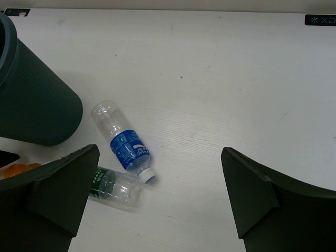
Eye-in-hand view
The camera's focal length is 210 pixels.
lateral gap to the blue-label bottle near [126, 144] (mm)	80 left
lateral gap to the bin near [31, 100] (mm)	246 left
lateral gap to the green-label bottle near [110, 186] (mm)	108 left
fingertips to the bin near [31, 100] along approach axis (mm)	194
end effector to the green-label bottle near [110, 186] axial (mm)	86
